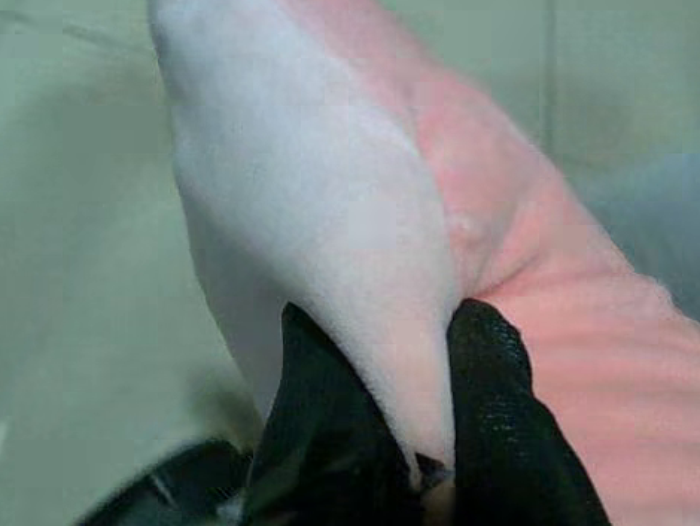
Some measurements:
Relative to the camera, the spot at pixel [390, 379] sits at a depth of 66 millimeters.
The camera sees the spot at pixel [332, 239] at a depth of 79 millimeters.
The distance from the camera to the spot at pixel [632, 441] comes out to 97 millimeters.
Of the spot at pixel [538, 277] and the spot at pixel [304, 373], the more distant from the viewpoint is the spot at pixel [538, 277].
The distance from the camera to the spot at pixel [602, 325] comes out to 121 millimeters.
